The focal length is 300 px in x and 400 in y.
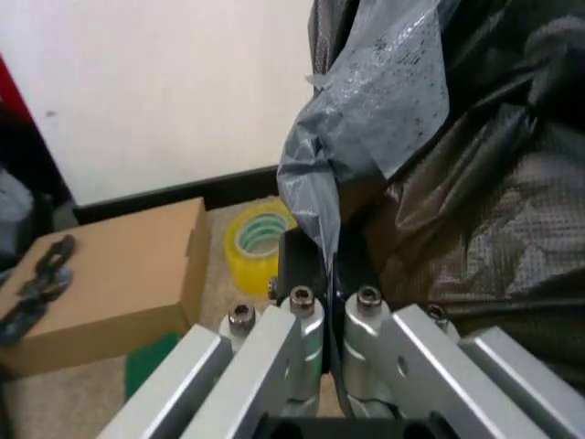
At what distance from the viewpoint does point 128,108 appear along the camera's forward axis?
50.8 cm

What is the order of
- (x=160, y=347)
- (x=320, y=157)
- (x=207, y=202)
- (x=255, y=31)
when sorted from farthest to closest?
(x=207, y=202)
(x=255, y=31)
(x=160, y=347)
(x=320, y=157)

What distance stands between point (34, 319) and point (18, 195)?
21.0 cm

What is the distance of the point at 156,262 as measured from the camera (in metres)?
0.417

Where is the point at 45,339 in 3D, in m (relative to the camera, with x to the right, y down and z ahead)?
(-0.307, 0.111, 0.372)

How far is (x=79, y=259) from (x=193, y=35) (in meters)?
0.309

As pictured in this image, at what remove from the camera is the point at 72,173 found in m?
0.555

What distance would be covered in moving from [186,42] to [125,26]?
9.0 centimetres

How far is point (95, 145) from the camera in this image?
53.4 centimetres

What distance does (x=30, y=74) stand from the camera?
476mm

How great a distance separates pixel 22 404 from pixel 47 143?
0.331 m

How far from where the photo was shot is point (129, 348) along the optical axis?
0.390 m

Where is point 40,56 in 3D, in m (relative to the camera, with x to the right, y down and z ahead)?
(-0.392, -0.196, 0.465)

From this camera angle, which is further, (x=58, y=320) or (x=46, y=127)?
(x=46, y=127)

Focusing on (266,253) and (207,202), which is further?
(207,202)

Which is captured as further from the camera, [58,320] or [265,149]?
[265,149]

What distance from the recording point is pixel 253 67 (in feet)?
1.592

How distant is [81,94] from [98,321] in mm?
303

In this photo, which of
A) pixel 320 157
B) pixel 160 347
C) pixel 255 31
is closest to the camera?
pixel 320 157

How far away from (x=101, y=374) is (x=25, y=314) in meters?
0.112

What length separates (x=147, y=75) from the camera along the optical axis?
485 millimetres

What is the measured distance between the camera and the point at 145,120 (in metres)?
0.519

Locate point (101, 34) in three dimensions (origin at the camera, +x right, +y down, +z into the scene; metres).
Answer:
(-0.290, -0.217, 0.455)
